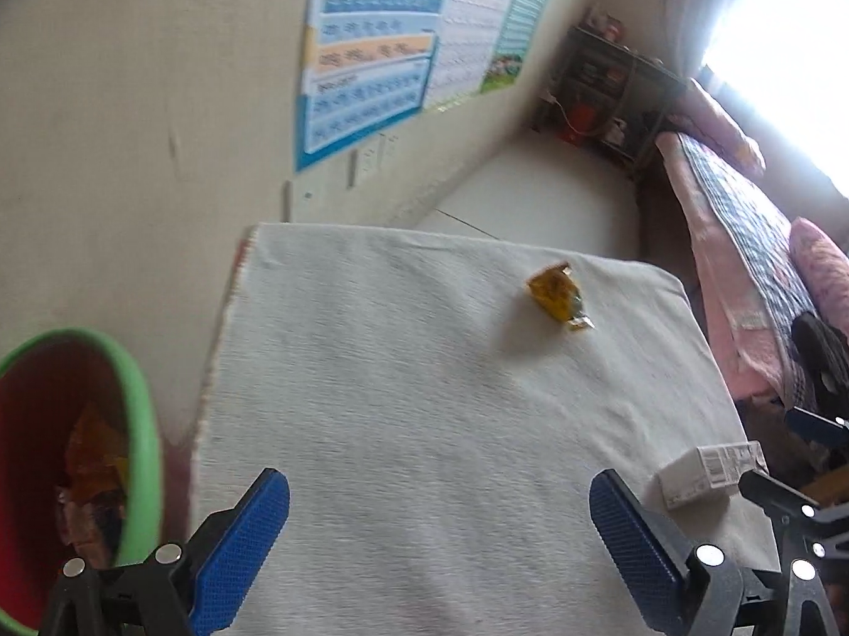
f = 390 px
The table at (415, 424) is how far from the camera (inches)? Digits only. 10.6
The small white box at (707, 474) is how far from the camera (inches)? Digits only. 9.4
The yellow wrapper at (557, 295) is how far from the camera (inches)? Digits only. 13.6
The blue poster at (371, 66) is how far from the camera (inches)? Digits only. 18.8
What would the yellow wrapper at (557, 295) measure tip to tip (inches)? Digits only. 2.5
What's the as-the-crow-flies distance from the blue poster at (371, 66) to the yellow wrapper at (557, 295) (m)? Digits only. 0.495
